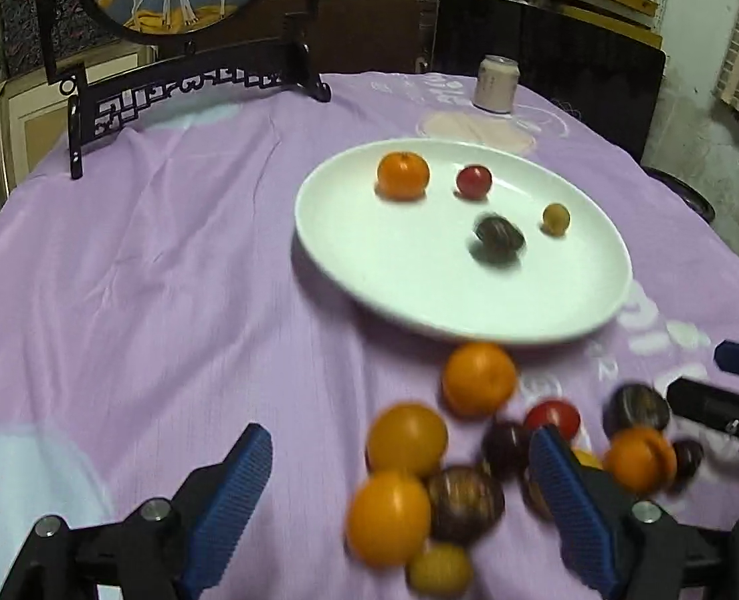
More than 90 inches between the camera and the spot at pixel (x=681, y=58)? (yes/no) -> No.
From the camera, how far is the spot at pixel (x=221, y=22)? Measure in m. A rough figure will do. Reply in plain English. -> The spot at pixel (x=221, y=22) is at a depth of 0.46 meters.
